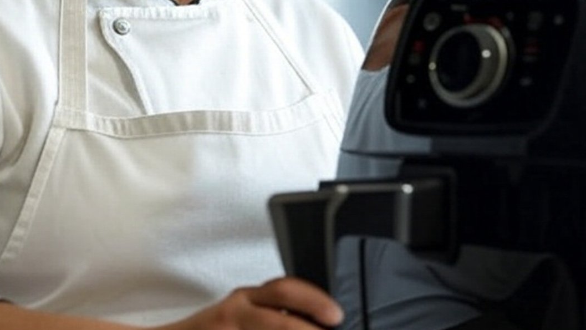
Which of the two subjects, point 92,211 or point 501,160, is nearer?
point 501,160

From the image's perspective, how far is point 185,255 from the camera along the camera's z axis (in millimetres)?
920

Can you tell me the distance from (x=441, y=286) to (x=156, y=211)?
28 cm

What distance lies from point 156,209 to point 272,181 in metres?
0.08

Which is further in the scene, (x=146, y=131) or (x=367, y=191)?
(x=146, y=131)

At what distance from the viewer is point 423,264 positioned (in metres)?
0.67

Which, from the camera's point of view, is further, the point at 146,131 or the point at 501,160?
the point at 146,131

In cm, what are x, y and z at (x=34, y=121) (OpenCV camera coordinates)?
(-15, -3, 89)

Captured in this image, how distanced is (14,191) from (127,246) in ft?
0.25

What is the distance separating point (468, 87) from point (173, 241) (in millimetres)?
309

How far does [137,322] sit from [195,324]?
0.23 meters

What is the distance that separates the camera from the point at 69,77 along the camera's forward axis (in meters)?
0.92

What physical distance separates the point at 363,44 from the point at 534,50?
272cm

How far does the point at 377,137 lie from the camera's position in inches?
27.7

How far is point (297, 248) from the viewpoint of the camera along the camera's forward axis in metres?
0.64

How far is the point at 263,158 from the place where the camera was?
3.10ft

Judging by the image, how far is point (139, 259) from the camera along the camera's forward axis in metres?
0.91

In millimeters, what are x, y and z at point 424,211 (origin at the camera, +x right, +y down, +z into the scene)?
(58, 20, 650)

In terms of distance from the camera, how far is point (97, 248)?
35.5 inches

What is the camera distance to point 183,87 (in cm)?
95

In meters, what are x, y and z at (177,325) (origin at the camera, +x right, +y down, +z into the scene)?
(-0.05, 0.08, 0.71)
